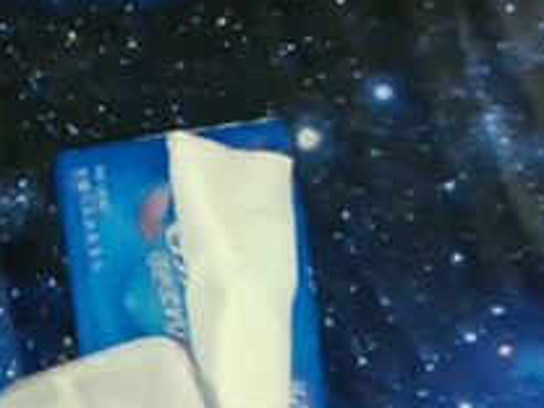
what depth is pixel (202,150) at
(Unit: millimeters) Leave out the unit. 443
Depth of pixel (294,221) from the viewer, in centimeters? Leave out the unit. 45.4
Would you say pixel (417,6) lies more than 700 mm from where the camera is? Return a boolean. False
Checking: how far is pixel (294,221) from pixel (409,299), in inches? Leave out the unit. 3.0
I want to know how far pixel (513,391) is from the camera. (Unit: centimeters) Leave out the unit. 50.0
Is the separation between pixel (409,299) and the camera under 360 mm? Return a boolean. False
